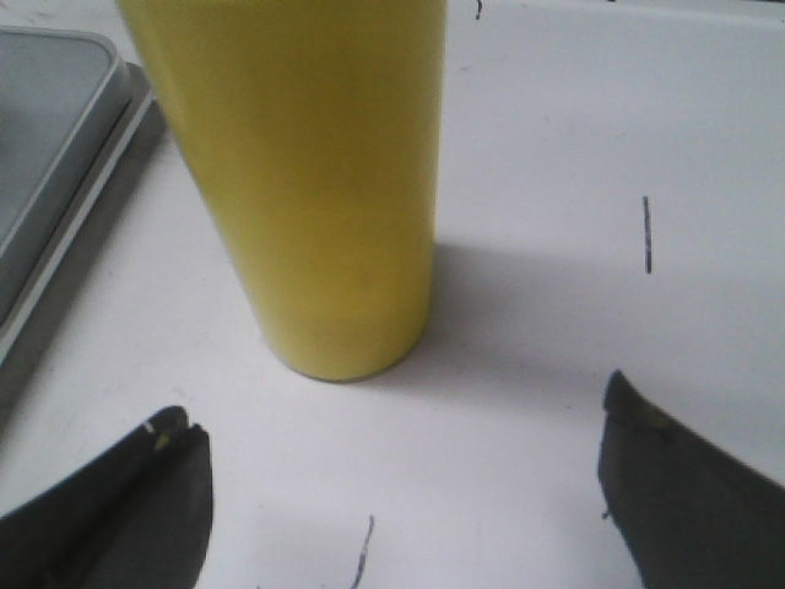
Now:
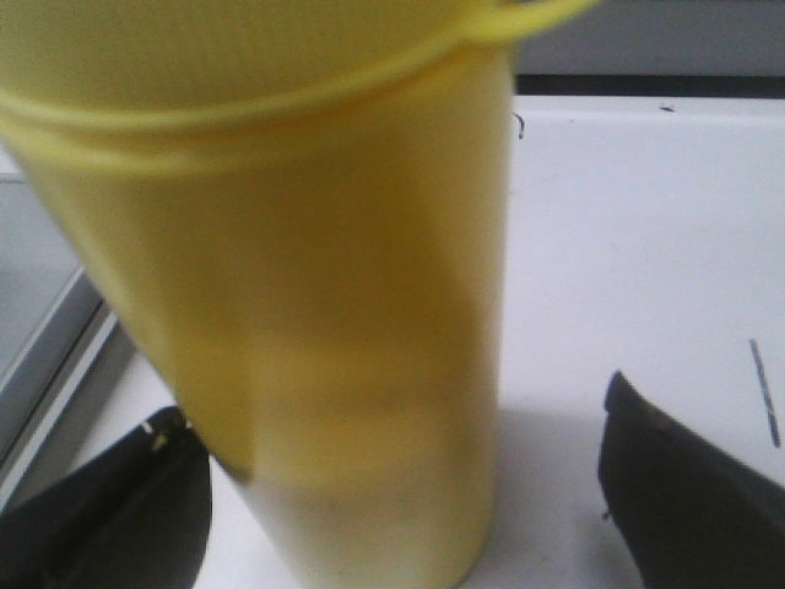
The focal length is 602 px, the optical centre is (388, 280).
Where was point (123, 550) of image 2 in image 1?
on the gripper
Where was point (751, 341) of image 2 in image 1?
[644, 197]
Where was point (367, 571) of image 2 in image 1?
[332, 336]
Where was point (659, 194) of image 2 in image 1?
[590, 76]
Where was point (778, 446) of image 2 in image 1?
[650, 272]
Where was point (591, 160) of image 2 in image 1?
[537, 42]
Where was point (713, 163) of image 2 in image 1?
[640, 51]
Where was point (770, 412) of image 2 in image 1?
[648, 250]
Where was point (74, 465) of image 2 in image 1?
[85, 279]
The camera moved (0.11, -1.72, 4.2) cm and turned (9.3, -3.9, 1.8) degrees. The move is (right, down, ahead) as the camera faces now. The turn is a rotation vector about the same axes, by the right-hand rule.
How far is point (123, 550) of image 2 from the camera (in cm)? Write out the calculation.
Match in image 1: it moves with the camera, so can't triangulate
Depth ≈ 8.6 cm
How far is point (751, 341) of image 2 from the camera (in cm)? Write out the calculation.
Match in image 1: (644, 197)
Lens distortion: small
Corrected for the turn = (644, 197) rotated by (-9.3, 3.9, -1.8) degrees = (690, 285)
Parallax in x = 690 - 751 = -61 px
Pixels from centre = 690 - 388 = 302 px
Depth = (focal length * move right - pixels from centre * move ahead) / parallax = (602 * 0.11 - 302 * 4.2) / (-61) = (66.22 - 1268.4) / (-61) = -1202.18 / (-61) = 19.7 cm
